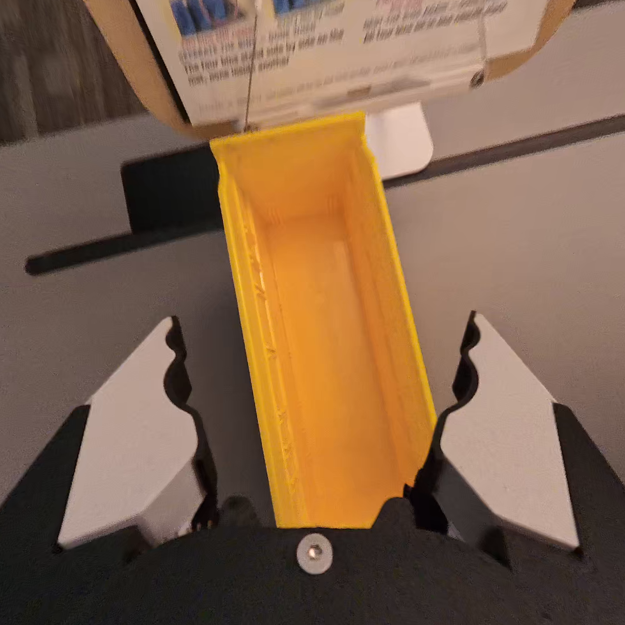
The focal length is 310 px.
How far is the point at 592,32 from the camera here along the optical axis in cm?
42.7

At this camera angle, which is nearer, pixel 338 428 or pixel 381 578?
pixel 381 578

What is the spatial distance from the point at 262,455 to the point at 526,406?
0.329 metres

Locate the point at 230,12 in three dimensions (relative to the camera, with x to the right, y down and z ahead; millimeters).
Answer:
(-53, -194, 222)

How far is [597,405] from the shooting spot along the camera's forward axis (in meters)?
0.340

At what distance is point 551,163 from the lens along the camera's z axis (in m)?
0.397

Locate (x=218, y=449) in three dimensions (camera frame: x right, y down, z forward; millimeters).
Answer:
(-109, 159, 357)

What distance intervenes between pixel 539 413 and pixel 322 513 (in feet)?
0.836

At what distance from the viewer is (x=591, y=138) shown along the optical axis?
0.400 metres

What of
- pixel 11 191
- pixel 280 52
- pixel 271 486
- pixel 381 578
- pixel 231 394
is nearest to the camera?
pixel 381 578

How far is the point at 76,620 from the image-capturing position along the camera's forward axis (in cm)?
4.2

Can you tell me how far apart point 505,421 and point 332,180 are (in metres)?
0.244

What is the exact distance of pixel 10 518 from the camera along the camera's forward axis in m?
0.058

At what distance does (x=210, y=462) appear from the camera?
0.251ft

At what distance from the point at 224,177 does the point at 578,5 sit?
1816 mm

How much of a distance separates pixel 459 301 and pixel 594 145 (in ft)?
0.869

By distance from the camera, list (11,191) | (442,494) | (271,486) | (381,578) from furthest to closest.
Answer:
(11,191) → (271,486) → (442,494) → (381,578)

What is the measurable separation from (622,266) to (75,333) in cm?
66.4

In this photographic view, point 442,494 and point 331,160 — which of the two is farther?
point 331,160

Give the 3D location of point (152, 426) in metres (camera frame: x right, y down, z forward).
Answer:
(-0.039, 0.028, 0.076)

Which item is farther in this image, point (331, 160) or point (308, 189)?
point (308, 189)

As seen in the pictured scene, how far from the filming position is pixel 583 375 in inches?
13.65

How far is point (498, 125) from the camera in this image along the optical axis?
1.347 ft
